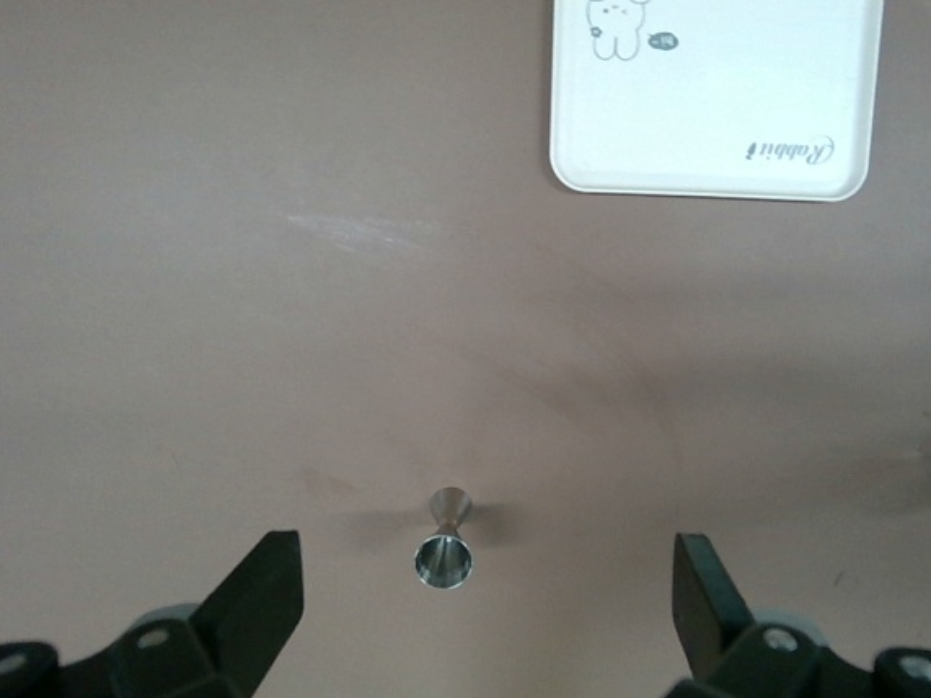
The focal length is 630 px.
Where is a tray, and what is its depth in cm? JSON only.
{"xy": [718, 70], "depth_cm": 58.8}
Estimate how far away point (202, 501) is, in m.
0.61
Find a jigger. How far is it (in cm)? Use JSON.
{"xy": [442, 548], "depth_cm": 53.1}
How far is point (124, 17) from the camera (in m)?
0.55
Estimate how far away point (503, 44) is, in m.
0.57
